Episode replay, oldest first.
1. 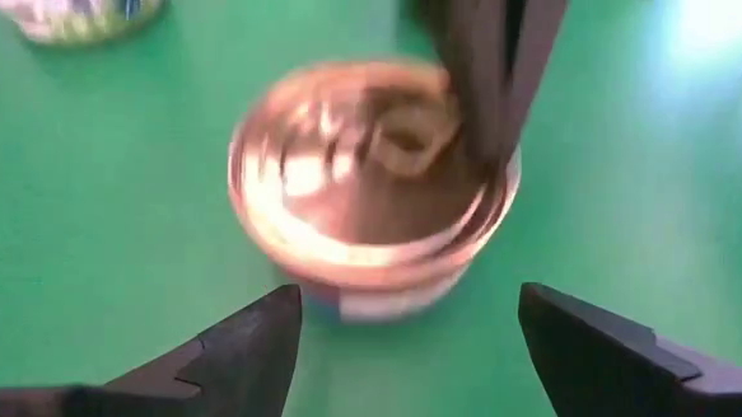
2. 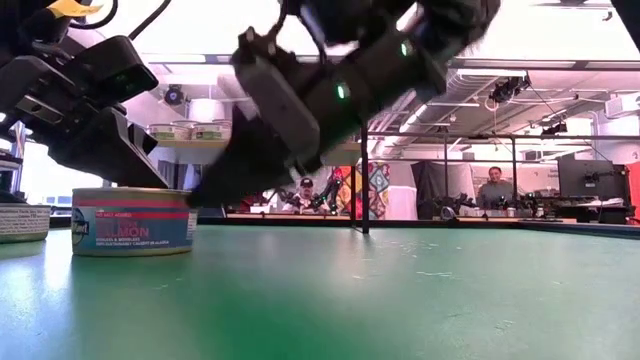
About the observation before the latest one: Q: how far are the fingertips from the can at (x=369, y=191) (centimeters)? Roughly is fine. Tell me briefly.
The gap from the gripper tips to the can at (x=369, y=191) is around 3 cm.
